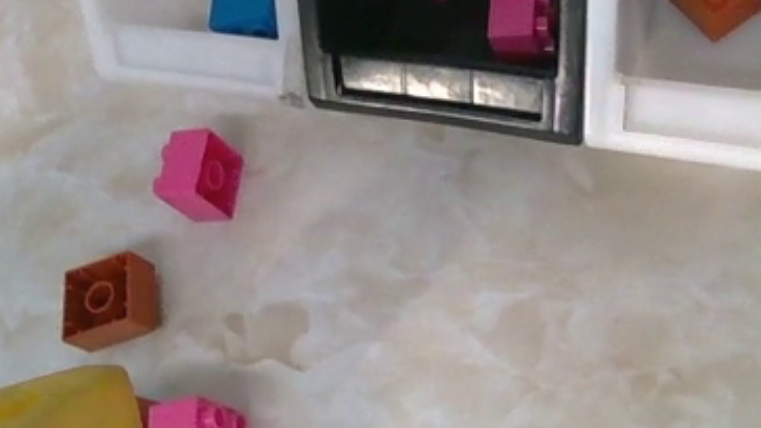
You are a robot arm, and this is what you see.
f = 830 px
the loose pink brick seen at (198, 170) distance along gripper axis (millimeters) = 234
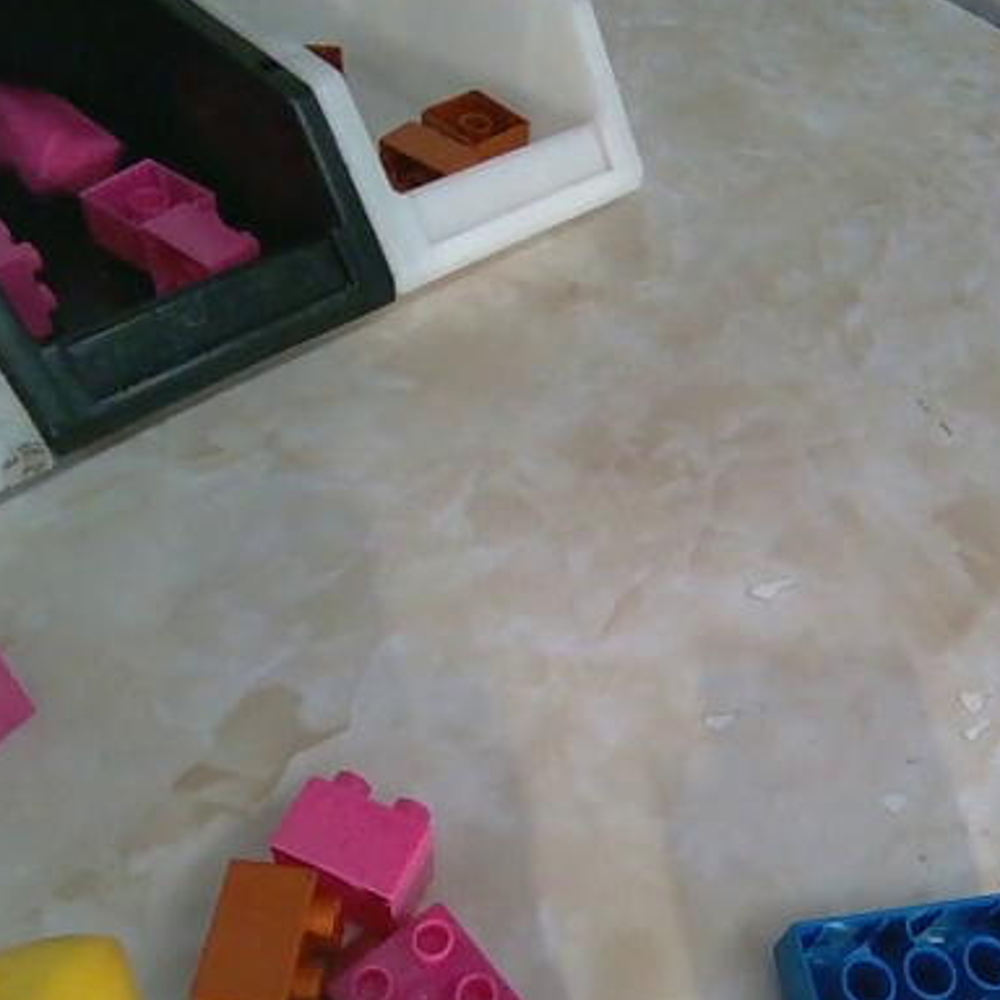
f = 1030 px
the orange brick seen at (462, 126) distance along gripper axis (millimeters) = 385
